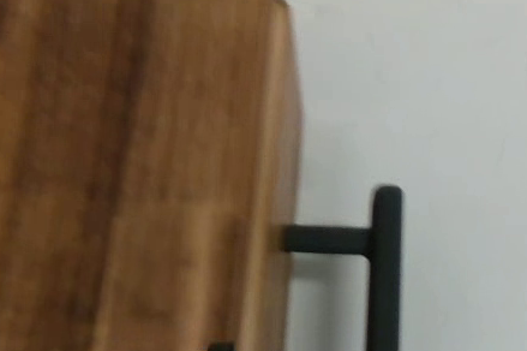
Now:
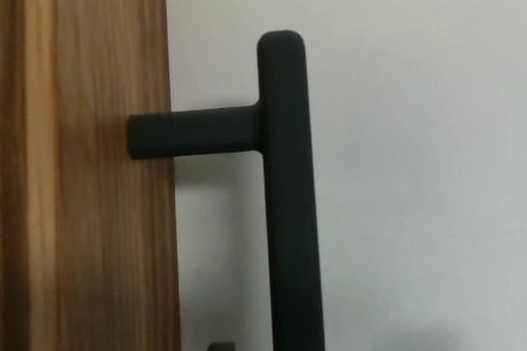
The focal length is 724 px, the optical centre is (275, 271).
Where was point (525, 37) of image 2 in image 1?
out of view
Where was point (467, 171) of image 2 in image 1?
[503, 297]
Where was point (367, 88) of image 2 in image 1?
[438, 233]
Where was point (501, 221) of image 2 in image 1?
[524, 334]
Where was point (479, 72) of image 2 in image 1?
[516, 232]
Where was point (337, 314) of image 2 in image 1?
out of view
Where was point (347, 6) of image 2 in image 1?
[429, 178]
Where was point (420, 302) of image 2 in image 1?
out of view
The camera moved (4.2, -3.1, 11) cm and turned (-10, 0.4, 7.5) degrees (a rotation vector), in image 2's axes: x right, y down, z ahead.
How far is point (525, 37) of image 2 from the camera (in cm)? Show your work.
Same point in image 1: out of view, so can't triangulate
Estimated depth ≈ 26.0 cm
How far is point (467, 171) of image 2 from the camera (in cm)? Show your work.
Same point in image 1: (503, 297)
Lens distortion: small
Without the rotation = (503, 297) rotated by (10, -0.4, -7.5) degrees = (493, 140)
Disparity in y = 140 - 171 = -31 px
Pixels from centre = 140 - 271 = -131 px
Depth = (focal length × move down - pixels from centre × move ahead) / disparity = (724 × (-3.1) - (-131) × 11) / (-31) = (-2244.4 - (-1441)) / (-31) = -803.4 / (-31) = 25.9 cm
